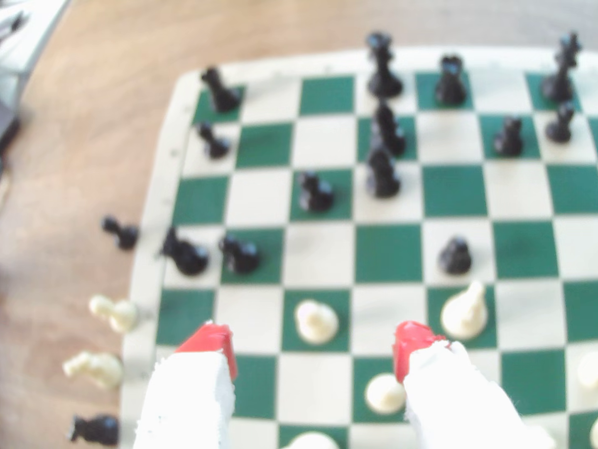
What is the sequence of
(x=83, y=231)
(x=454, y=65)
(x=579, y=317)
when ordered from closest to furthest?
1. (x=579, y=317)
2. (x=454, y=65)
3. (x=83, y=231)

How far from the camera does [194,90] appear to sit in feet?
1.160

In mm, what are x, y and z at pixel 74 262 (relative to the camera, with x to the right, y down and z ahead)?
(-155, 25, 315)

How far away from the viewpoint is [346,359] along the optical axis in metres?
0.253

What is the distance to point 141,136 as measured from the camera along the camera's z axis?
1.140ft

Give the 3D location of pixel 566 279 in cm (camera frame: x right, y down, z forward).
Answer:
(14.2, 2.9, 24.3)

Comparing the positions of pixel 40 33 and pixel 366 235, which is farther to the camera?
pixel 40 33

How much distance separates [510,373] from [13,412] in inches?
12.75

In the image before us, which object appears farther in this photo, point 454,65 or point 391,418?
point 454,65

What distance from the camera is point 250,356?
0.265 m

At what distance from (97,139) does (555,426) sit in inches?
14.16

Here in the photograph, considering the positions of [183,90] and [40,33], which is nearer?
[183,90]

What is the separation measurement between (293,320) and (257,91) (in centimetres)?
16.1

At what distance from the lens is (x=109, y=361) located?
26.8 centimetres

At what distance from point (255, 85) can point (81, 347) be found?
0.697 feet

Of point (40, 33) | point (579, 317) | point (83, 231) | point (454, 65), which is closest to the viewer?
point (579, 317)

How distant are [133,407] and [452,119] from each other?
25.9cm

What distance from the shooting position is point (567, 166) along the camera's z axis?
0.885ft

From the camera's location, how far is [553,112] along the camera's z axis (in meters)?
0.287

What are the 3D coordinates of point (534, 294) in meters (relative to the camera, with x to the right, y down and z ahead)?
(0.122, 0.037, 0.245)

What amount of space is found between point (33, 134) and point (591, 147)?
43.4 cm

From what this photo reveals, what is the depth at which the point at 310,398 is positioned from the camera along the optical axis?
249mm

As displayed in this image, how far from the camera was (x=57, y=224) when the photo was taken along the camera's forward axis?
33.2 cm
